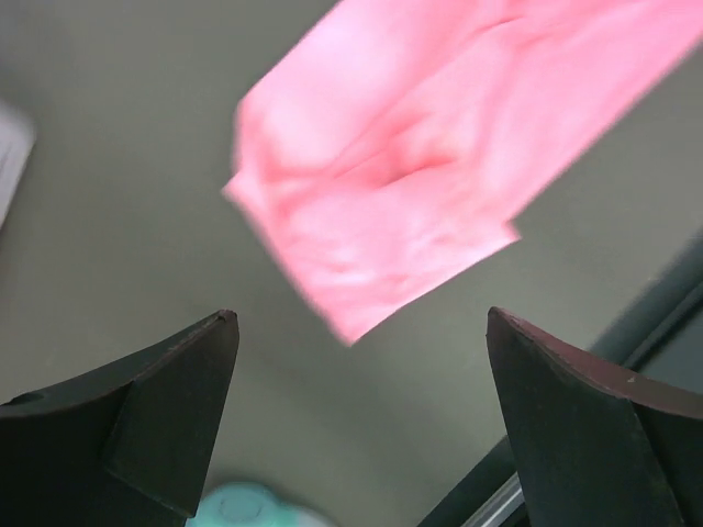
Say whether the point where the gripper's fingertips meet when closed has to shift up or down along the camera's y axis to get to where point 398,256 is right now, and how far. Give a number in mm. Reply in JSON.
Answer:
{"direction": "up", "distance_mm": 25}

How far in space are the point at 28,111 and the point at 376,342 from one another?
337 mm

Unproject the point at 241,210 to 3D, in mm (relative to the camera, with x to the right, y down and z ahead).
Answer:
(-91, -42, 337)

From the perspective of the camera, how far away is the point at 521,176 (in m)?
0.308

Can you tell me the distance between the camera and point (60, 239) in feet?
1.176

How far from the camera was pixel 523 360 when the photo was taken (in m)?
0.114

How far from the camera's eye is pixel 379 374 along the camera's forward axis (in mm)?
347

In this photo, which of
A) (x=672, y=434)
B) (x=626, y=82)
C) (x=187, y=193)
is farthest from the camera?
(x=187, y=193)

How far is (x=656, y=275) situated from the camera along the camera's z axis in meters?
0.311

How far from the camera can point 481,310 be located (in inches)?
12.95

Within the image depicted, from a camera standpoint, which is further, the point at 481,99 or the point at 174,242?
the point at 174,242

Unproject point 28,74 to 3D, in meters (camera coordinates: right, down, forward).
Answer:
(-0.262, -0.151, 0.338)

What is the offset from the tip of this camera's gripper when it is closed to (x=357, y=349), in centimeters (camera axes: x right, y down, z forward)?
(-0.1, 4.9, 19.6)

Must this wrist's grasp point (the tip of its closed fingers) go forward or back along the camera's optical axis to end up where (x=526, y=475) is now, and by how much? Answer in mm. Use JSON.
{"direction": "back", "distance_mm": 36}

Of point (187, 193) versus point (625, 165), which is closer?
point (625, 165)

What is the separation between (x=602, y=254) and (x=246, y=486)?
1.138ft

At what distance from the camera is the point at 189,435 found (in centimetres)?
10.9

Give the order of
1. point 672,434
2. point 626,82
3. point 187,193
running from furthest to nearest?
point 187,193, point 626,82, point 672,434

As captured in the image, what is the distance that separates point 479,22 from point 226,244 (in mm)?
246

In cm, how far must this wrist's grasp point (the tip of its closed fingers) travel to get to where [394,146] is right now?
19.3

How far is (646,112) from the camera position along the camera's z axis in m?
0.294

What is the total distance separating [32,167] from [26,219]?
0.144 ft

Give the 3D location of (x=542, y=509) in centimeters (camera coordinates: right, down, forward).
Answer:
(4.5, 6.0, 10.3)

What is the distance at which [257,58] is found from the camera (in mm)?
316

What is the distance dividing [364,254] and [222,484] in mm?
246

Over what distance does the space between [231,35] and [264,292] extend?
7.71 inches

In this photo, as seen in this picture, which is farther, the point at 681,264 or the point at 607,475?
the point at 681,264
